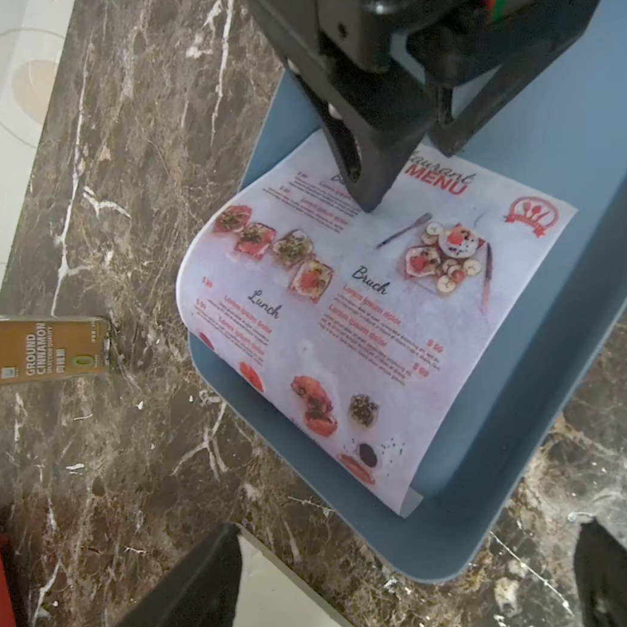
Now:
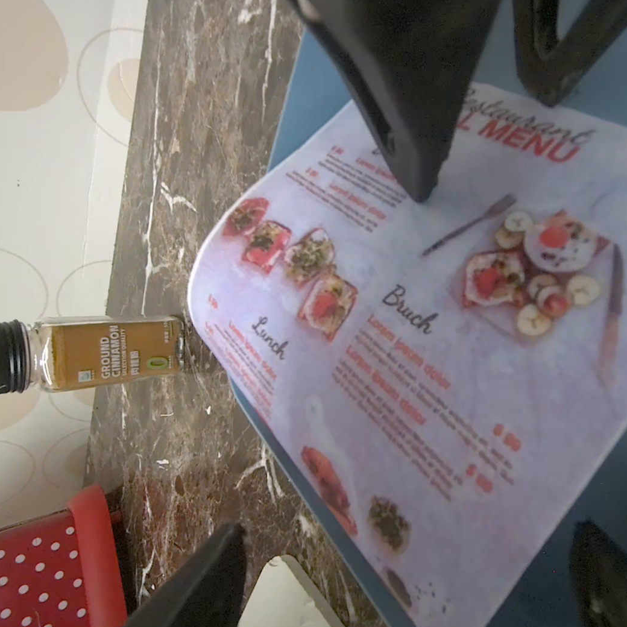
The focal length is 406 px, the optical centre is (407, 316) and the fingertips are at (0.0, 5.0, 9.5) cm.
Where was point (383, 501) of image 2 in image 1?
[360, 396]
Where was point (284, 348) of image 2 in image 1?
[278, 310]
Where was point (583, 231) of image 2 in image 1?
[471, 235]
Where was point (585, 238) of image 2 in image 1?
[472, 239]
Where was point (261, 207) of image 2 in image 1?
[246, 212]
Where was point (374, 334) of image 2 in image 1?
[348, 296]
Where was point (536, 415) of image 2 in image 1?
[450, 333]
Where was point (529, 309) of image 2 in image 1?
[443, 278]
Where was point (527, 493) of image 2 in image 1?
[447, 372]
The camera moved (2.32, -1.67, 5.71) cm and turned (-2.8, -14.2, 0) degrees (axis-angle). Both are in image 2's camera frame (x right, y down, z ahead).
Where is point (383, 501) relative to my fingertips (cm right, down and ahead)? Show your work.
In image 1: (360, 396)
Lens distortion: small
Corrected for the turn = (360, 396) rotated by (2.8, 14.2, 0) degrees = (461, 376)
Disparity in y = 376 - 501 = -125 px
Pixels from centre = 376 - 316 = 60 px
Depth = (focal length × move down - pixels from centre × move ahead) / disparity = (406 × (-1.67) - 60 × 5.71) / (-125) = (-678.02 - 342.6) / (-125) = -1020.62 / (-125) = 8.2 cm
Right of the camera ≈ -0.5 cm
Down from the camera ≈ 3.5 cm
From the fingertips = (right, down, depth) - fingertips = (-0.5, 3.5, 8.2) - (0.0, 5.0, 9.5) = (-0.5, -1.5, -1.3) cm
Between the fingers? no
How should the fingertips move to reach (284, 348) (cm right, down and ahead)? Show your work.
In image 1: (278, 310)
Lens distortion: small
Corrected for the turn = (278, 310) rotated by (2.8, 14.2, 0) degrees = (383, 291)
Disparity in x = 383 - 284 = 99 px
Pixels from centre = 383 - 407 = -24 px
Depth = (focal length × move right - pixels from centre × move ahead) / disparity = (406 × 2.32 - (-24) × 5.71) / 99 = (941.92 - (-137.04)) / 99 = 1078.96 / 99 = 10.9 cm
Right of the camera = (x - centre x) × depth / focal length = (284 - 407) × 10.9 / 406 = -3.3 cm
Down from the camera = (y - centre y) × depth / focal length = (348 - 316) × 10.9 / 406 = 0.9 cm
From the fingertips = (right, down, depth) - fingertips = (-3.3, 0.9, 10.9) - (0.0, 5.0, 9.5) = (-3.3, -4.1, 1.4) cm
Between the fingers? no
